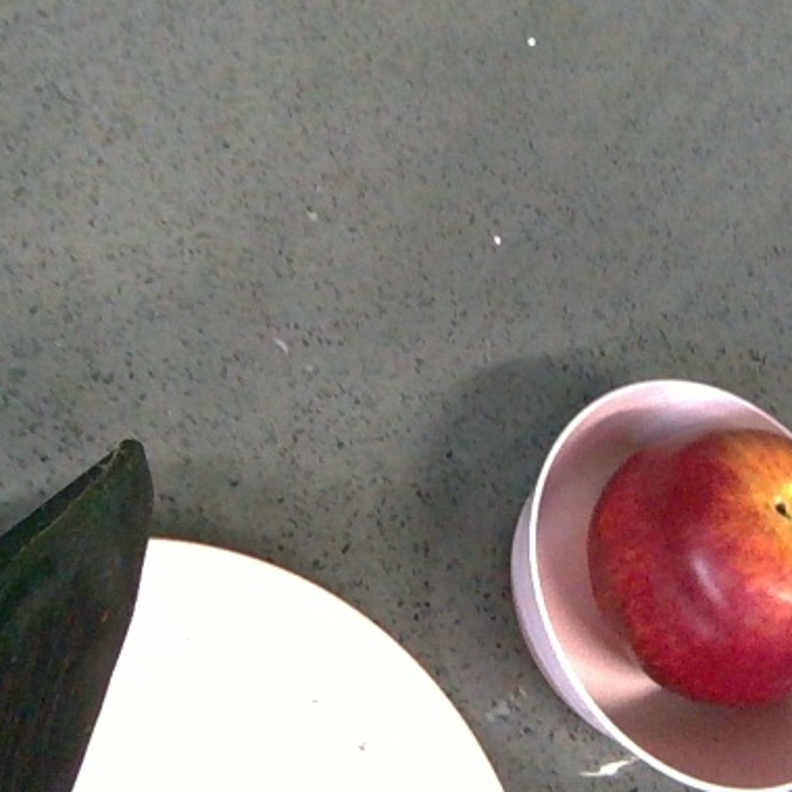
distance from fingertips to the bowl near <784, 745> (inches)	7.6
forward gap from fingertips along the approach axis to the plate near <251, 682> (inches)	2.9
end effector aim correction toward the plate near <251, 682> (inches; count right and down as positive)	[-2.0, +5.6]
